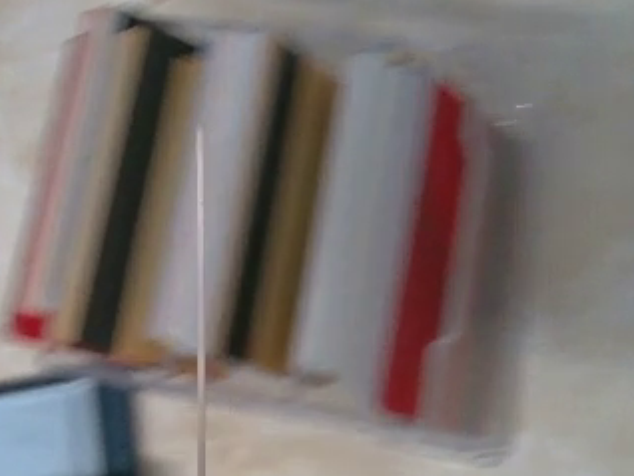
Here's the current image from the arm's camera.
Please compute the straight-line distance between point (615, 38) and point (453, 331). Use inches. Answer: 4.1in
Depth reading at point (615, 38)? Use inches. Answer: 10.1in
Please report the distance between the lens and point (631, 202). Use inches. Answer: 9.5in
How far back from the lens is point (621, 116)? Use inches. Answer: 9.8in
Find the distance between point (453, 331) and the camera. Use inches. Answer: 9.2in
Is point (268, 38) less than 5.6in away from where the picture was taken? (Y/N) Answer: N
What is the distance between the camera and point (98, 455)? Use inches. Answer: 9.8in
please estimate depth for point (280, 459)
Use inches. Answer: 9.5in
